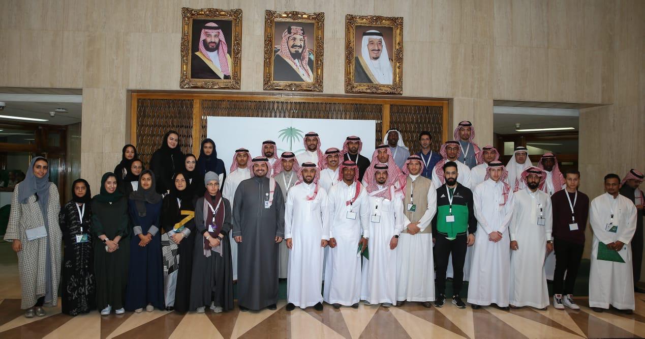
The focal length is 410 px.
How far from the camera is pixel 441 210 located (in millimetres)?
4637

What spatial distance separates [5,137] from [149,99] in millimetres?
5058

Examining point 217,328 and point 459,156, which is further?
point 459,156

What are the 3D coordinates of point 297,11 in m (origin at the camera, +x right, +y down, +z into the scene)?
(-0.38, -2.37, 6.20)

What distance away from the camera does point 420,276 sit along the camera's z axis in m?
4.69

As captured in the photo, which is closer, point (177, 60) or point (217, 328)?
point (217, 328)

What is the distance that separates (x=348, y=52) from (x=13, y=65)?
4892mm

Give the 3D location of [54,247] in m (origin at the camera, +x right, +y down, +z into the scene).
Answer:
(-2.80, 0.81, 4.29)

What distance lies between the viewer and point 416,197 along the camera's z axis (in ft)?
15.5

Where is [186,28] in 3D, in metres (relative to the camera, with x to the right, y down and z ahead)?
(-2.02, -2.09, 6.10)

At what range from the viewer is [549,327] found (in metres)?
4.13

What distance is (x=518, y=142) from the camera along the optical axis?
1043cm

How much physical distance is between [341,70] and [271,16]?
4.34 ft

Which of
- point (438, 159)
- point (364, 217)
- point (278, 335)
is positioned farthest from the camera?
point (438, 159)

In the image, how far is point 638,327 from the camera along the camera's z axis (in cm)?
421

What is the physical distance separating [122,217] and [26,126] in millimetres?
6855

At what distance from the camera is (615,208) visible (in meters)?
4.71

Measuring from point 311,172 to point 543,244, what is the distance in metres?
2.76

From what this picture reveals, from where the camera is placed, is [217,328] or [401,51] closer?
[217,328]

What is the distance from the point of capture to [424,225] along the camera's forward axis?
4.64 meters

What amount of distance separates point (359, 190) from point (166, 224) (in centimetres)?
210

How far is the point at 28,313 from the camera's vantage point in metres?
4.17

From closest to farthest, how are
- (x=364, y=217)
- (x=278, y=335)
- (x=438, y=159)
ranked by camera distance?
(x=278, y=335)
(x=364, y=217)
(x=438, y=159)
